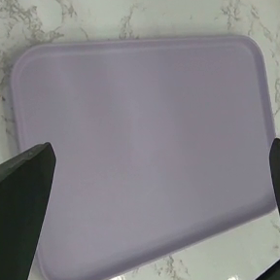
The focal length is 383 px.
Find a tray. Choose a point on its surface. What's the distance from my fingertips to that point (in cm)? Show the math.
Where the fingertips would meet: at (159, 150), depth ≈ 14.9 cm
Tray: at (158, 229), depth ≈ 39.2 cm
Forward = object depth − fingertip depth = 39.2 − 14.9 = 24.3 cm
Right of the fingertips ≈ -0.4 cm
Down from the fingertips ≈ 11.2 cm
Total distance = √(forward² + right² + down²) = √(24.3² + (-0.4)² + 11.2²) = 26.8 cm
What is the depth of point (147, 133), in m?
0.396
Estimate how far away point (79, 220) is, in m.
0.349
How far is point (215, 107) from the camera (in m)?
0.447
